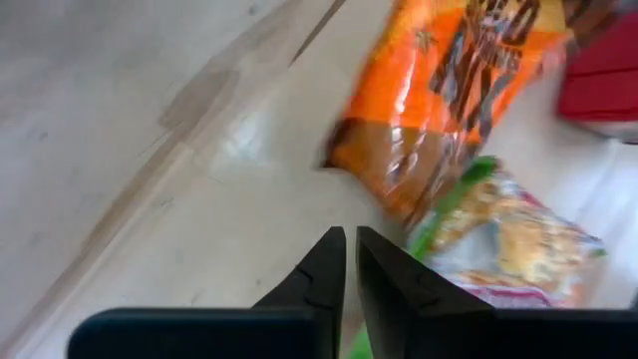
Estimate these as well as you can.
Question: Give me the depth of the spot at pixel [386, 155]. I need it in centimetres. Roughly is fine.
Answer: The camera is separated from the spot at pixel [386, 155] by 9 centimetres.

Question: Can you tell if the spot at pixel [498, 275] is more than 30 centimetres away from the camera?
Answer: Nope.

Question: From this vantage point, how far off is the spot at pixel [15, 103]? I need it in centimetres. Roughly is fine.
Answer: In this image, the depth of the spot at pixel [15, 103] is roughly 9 centimetres.

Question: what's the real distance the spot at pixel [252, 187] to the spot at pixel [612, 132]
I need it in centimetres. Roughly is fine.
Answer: The distance of the spot at pixel [252, 187] from the spot at pixel [612, 132] is about 24 centimetres.

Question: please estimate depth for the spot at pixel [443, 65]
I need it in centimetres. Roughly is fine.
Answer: The spot at pixel [443, 65] lies at roughly 9 centimetres from the camera.

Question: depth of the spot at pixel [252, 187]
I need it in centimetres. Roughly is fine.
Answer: From the viewpoint of this photo, the spot at pixel [252, 187] is 13 centimetres away.

